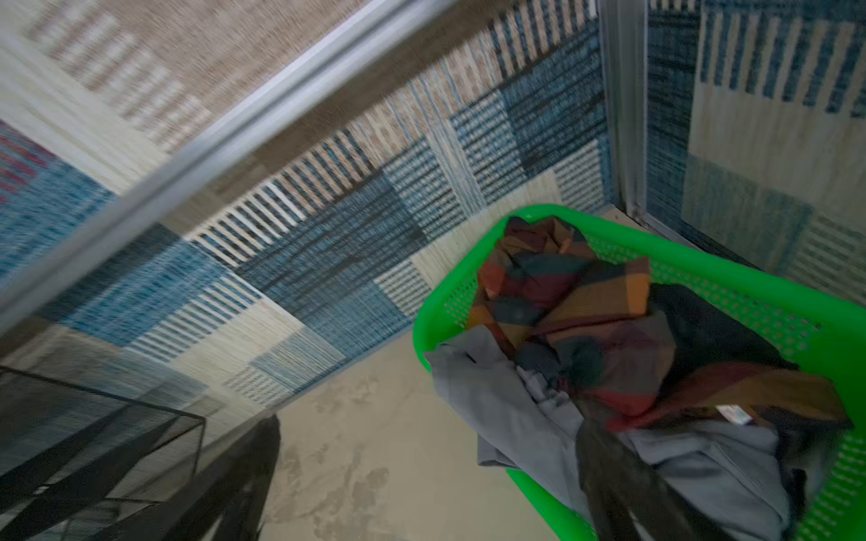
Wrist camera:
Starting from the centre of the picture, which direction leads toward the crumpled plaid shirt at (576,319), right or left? Right
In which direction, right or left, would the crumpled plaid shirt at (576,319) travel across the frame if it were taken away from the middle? Right
